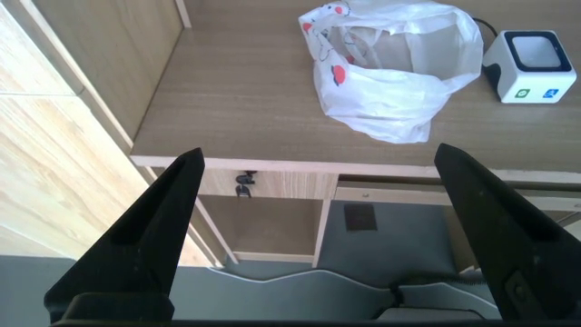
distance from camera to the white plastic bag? 434mm
